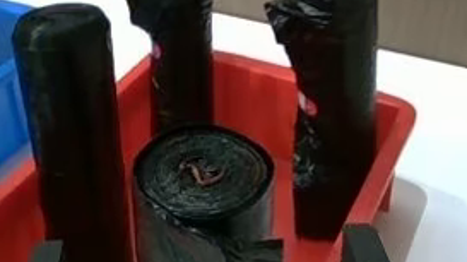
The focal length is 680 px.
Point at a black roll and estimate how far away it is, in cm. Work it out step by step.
Position in the image: (60, 40)
Endpoints: (35, 155), (119, 145)
Size in the image = √((119 − 35)² + (155 − 145)²) = 85 px
True size ≈ 4.0 cm
Distance = focal length × true size ÷ size in the image = 680 × 4.0 ÷ 85 = 32.0 cm
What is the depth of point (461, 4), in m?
0.539
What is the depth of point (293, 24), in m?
0.338
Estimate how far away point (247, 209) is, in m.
0.199
